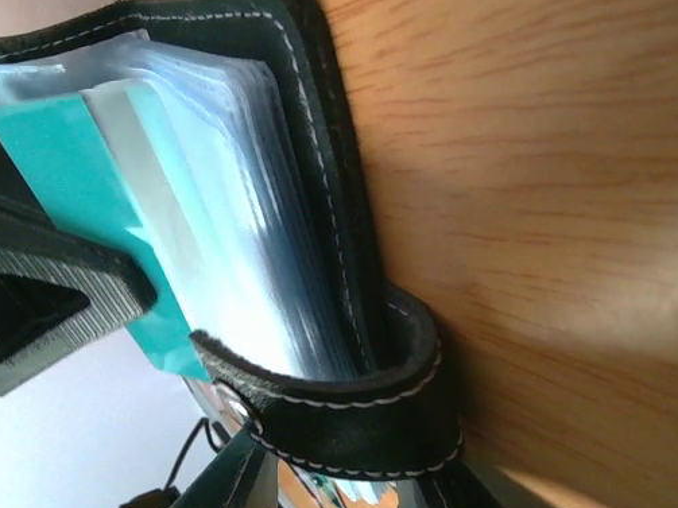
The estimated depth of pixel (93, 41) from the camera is 0.095 m.
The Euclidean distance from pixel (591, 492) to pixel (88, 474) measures 0.884 m.
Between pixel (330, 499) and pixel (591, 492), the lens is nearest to pixel (591, 492).
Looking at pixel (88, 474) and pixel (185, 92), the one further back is pixel (88, 474).
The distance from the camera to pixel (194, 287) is 0.119 m.
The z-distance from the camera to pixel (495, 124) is 0.046 m.
